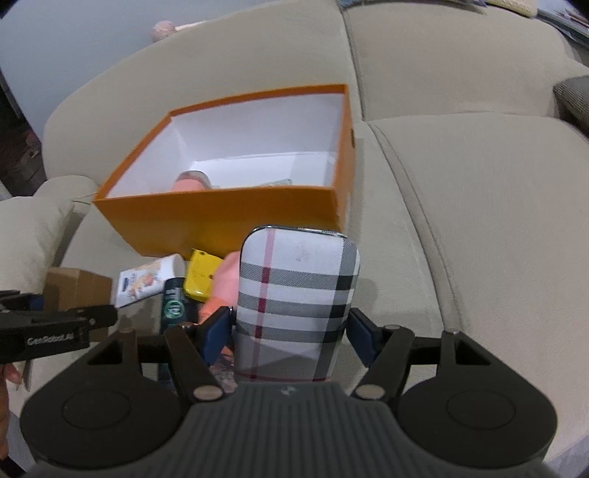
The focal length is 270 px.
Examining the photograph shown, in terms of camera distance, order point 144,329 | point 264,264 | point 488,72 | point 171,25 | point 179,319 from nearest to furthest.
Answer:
point 264,264 → point 179,319 → point 144,329 → point 488,72 → point 171,25

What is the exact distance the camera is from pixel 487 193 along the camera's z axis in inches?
12.14

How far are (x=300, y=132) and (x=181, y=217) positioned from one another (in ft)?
0.746

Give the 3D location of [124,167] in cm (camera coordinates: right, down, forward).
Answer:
(-23.0, -11.0, 31.9)

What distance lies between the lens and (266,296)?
0.117m

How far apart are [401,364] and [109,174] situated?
808 millimetres

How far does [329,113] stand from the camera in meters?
0.347

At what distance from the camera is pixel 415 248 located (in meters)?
0.292

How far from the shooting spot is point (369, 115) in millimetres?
519

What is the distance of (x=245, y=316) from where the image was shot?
0.391 feet

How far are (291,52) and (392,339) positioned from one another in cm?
56.4

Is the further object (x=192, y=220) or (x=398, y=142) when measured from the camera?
(x=398, y=142)

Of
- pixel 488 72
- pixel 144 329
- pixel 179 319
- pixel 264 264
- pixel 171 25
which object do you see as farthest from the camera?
pixel 171 25

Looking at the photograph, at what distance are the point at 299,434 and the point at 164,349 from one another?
0.190 feet

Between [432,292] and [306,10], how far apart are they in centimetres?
56.7

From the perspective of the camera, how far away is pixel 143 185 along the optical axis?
0.358 m

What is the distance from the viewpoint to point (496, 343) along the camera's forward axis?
0.667 feet

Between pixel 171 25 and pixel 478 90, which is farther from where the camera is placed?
pixel 171 25

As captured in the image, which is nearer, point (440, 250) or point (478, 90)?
point (440, 250)

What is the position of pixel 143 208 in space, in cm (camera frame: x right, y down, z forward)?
(-15.5, -4.0, 25.8)

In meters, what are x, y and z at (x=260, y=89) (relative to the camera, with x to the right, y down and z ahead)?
(-0.064, -0.325, 0.499)

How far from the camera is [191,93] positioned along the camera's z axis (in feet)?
1.664

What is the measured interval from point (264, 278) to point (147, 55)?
2.185 ft
